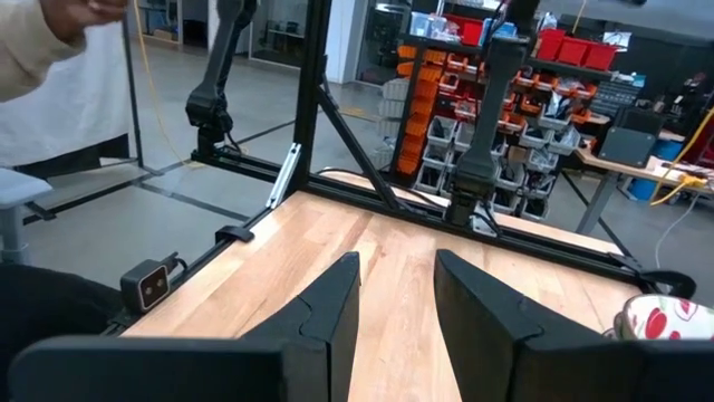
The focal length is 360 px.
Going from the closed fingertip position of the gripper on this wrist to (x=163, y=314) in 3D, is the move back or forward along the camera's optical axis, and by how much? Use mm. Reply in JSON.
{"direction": "forward", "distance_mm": 345}

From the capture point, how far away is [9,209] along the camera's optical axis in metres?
0.784

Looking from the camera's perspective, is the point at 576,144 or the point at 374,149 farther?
the point at 374,149

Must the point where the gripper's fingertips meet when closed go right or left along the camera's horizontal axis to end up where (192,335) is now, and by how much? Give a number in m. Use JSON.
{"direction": "left", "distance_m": 0.210}

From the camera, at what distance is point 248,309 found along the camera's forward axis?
48.7 centimetres

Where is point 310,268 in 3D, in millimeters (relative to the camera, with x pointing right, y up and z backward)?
(-76, -107, -596)

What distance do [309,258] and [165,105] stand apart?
434.4 cm

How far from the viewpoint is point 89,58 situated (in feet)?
8.227

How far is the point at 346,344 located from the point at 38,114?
306.8cm

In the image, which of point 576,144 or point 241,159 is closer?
point 241,159

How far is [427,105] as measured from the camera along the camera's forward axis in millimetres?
2990

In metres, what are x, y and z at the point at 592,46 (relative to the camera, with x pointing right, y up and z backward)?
(1.456, 0.970, -2.173)

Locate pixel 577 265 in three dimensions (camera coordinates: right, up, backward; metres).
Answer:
(0.456, -0.126, -0.731)

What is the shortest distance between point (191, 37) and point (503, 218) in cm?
641.2

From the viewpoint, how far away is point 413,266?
0.649 meters

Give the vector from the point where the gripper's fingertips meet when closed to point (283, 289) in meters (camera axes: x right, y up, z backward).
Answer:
(-0.119, -0.110, -0.427)

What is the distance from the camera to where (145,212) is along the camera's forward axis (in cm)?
251.3

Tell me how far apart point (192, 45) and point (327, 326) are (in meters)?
6.957

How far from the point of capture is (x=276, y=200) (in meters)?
0.778

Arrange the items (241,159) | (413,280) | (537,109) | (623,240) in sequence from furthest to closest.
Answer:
(623,240) → (537,109) → (241,159) → (413,280)

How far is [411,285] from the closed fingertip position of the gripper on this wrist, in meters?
0.507

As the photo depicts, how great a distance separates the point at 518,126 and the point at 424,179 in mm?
795

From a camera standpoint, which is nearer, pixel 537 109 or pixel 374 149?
pixel 537 109

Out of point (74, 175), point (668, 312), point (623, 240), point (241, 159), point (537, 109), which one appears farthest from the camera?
point (623, 240)

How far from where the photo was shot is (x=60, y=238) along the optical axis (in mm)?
2102

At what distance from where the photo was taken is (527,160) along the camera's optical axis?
8.276ft

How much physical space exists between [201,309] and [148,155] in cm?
344.1
